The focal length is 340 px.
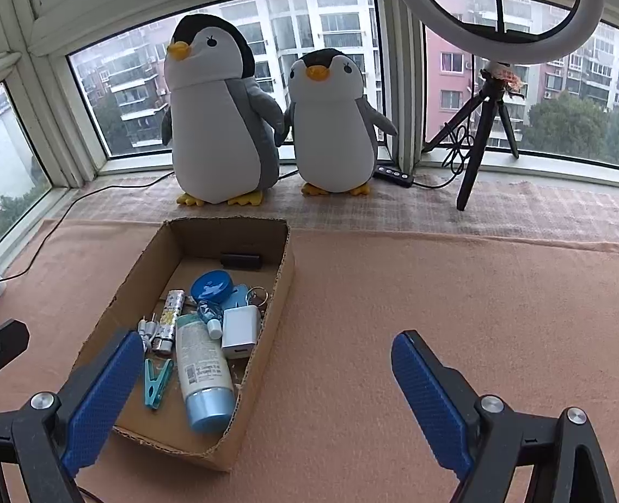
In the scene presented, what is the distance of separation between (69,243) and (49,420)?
1.921 ft

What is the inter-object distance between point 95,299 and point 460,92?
65.3 centimetres

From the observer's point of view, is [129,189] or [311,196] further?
[129,189]

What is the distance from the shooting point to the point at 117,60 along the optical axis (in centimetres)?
52.2

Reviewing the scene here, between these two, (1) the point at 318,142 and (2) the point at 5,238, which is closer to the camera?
(1) the point at 318,142

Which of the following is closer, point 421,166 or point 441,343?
point 441,343

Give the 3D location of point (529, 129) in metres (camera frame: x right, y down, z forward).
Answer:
(0.411, -0.214, 0.491)

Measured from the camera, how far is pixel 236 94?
43.4 cm

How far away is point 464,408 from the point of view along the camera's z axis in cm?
7.2

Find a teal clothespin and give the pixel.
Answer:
[156,384]

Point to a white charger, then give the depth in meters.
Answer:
(241, 331), 0.308 meters

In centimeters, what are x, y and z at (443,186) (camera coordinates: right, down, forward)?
(21.8, -10.0, 50.5)

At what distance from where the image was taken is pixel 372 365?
0.310 meters

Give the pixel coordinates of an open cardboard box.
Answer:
(281, 292)

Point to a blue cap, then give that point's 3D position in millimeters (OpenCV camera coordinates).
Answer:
[209,411], at (-77, 131, 244)

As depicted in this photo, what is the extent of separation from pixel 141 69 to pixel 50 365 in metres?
0.562

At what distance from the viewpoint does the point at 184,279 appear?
0.408 meters

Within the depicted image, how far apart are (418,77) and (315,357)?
415 mm

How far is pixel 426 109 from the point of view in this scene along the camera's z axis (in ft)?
1.673

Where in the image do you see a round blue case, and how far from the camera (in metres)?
(212, 286), 0.367 metres

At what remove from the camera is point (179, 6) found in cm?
41.1

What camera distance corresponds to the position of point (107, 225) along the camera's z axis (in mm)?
528
